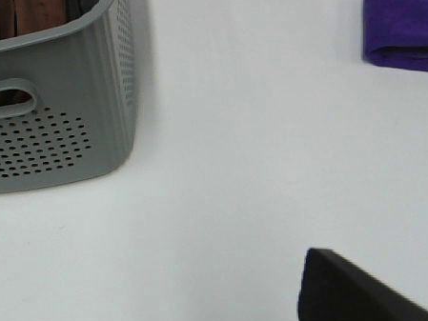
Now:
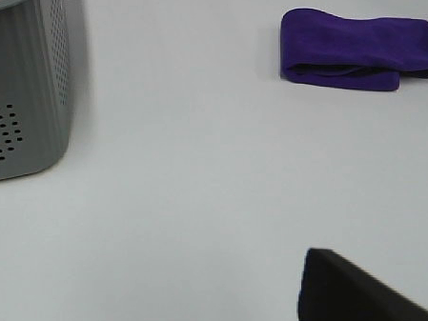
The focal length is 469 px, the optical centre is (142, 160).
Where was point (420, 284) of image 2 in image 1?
out of view
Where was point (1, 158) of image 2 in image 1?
[70, 164]
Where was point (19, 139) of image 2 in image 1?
[87, 147]
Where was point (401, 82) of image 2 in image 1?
out of view
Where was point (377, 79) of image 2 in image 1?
out of view
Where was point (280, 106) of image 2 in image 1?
[362, 95]
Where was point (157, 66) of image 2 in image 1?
[225, 50]
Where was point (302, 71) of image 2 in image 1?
[388, 54]
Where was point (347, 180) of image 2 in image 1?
out of view
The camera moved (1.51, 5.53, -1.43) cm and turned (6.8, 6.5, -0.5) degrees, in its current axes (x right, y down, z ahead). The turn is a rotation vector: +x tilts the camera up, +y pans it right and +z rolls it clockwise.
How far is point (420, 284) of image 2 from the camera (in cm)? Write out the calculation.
Same point in image 1: out of view, so can't triangulate
Estimated depth ≈ 38.4 cm
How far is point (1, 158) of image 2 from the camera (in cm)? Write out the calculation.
Same point in image 1: (70, 164)
Lens distortion: small
Without the rotation = (70, 164) rotated by (-6.8, -6.5, 0.5) degrees = (13, 220)
Disparity in y = 220 − 158 = 62 px
Pixels from centre = 220 − 160 = 60 px
Depth = (focal length × move down − pixels from centre × move ahead) / disparity = (469 × 5.53 − 60 × (-1.43)) / 62 = (2593.57 − (-85.8)) / 62 = 2679.37 / 62 = 43.2 cm
